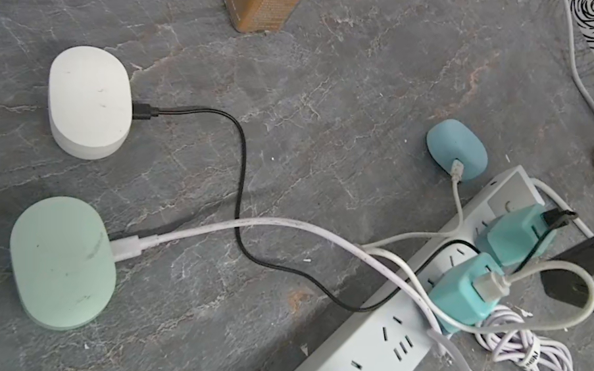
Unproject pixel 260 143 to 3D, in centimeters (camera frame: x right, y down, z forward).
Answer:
(-2.6, -3.0, 32.2)

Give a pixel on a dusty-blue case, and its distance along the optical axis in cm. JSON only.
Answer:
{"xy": [456, 150], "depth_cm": 39.2}

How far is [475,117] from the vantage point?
45.4cm

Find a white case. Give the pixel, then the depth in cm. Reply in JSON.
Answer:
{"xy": [89, 100], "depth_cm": 24.8}

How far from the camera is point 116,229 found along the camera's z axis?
262 mm

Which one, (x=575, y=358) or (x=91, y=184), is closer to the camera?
(x=91, y=184)

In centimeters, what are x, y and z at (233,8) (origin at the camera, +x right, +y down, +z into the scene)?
(-4.8, -12.7, 33.3)

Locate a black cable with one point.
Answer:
[241, 172]

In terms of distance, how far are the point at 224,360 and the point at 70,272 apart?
9.8cm

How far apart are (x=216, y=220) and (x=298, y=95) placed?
0.392 ft

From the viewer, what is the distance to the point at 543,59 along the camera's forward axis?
0.57 metres

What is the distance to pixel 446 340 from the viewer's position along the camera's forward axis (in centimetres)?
31.1

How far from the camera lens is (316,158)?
340 millimetres

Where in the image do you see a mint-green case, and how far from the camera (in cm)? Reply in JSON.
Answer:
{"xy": [62, 261], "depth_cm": 22.1}

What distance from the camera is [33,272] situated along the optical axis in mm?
216

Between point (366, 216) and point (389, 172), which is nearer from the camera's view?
point (366, 216)

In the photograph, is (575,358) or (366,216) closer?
(366,216)

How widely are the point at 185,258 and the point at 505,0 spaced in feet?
1.77

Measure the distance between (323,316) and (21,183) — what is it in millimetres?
193

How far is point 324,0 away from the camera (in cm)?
40.0

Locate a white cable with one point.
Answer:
(237,225)

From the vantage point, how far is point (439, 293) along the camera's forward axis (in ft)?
1.00
